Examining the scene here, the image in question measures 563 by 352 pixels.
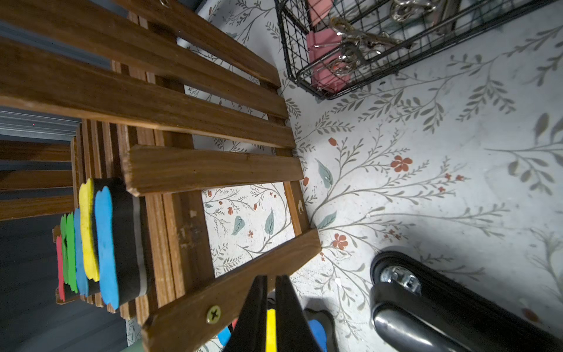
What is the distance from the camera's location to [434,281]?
0.499 ft

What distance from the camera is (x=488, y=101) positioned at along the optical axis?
0.459ft

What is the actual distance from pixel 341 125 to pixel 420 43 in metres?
0.08

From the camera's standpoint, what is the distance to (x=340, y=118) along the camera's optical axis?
0.20 meters

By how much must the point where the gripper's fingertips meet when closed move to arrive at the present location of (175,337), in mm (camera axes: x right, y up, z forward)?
(-45, -19, -5)

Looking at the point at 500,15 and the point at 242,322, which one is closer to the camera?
the point at 242,322

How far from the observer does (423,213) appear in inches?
6.39

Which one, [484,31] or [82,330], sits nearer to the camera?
[484,31]

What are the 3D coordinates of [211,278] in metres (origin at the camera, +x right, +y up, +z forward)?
(-0.036, -0.059, 0.118)

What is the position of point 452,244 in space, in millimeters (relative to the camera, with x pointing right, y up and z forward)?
(139, -52, 152)

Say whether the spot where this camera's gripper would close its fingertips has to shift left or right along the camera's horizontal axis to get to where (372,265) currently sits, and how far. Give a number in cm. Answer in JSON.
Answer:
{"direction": "right", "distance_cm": 9.2}

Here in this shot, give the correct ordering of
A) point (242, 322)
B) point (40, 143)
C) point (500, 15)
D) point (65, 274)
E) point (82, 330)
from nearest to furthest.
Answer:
point (242, 322)
point (500, 15)
point (65, 274)
point (40, 143)
point (82, 330)

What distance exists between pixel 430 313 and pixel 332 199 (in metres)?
0.11

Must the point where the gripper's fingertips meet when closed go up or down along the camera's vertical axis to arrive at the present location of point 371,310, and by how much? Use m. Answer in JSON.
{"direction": "down", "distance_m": 0.036}

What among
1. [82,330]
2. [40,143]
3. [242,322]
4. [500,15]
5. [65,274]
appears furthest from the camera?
[82,330]

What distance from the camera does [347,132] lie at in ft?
0.65

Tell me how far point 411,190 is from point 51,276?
0.84 meters

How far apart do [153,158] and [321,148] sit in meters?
0.16

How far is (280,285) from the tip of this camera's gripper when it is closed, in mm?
13

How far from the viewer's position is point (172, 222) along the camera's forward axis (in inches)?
4.43

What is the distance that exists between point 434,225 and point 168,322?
0.630 feet

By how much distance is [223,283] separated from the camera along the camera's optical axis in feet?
0.38

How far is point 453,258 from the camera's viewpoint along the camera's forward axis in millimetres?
152

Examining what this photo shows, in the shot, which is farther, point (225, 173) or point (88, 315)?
point (88, 315)

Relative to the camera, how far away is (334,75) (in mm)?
167

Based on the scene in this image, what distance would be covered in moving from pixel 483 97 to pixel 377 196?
9.8cm

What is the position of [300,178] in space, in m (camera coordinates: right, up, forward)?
(0.032, -0.006, 0.223)
